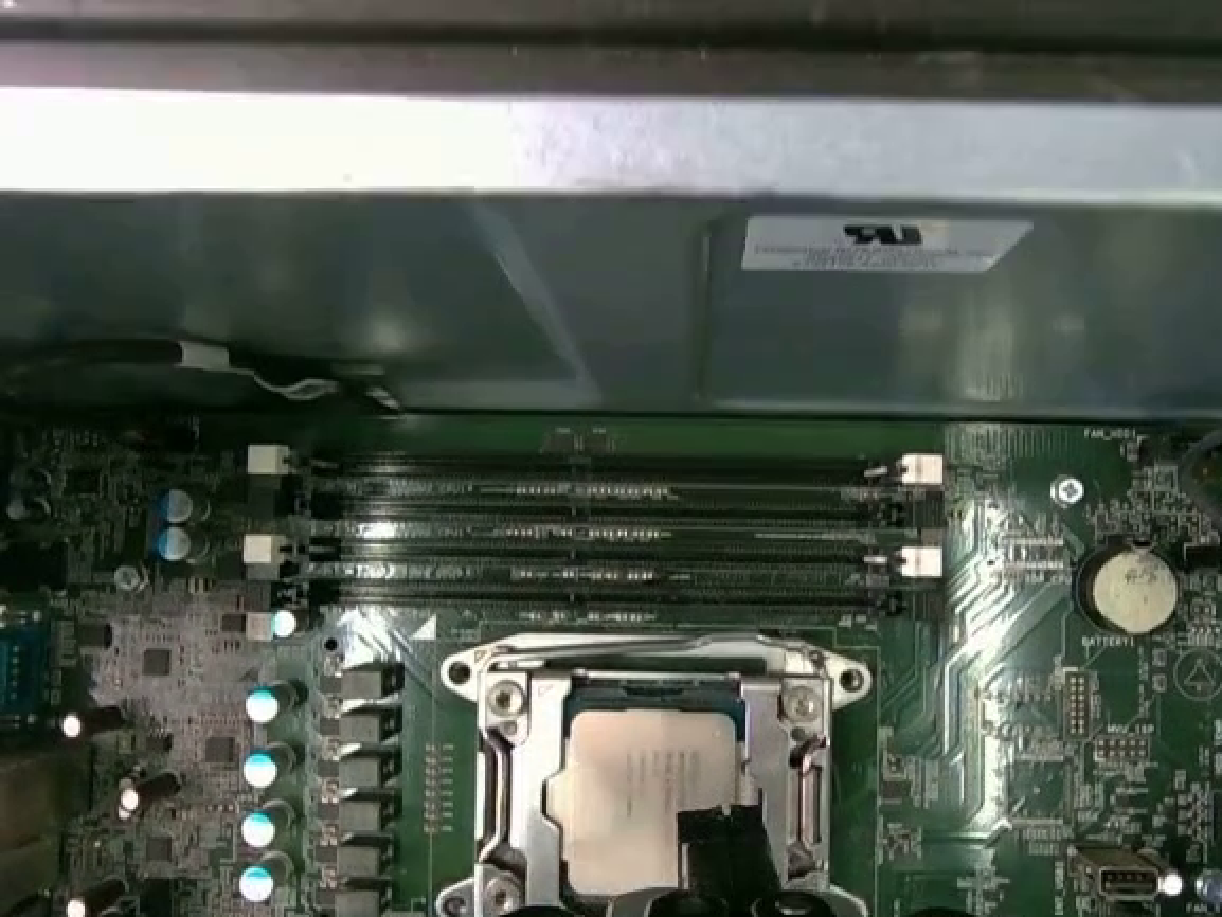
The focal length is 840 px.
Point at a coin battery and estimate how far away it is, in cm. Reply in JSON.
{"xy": [1123, 585], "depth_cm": 19.7}
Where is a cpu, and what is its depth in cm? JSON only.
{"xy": [632, 780], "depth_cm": 19.3}
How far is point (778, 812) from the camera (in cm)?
19.3
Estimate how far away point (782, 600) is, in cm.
20.1
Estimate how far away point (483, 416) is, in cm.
20.6
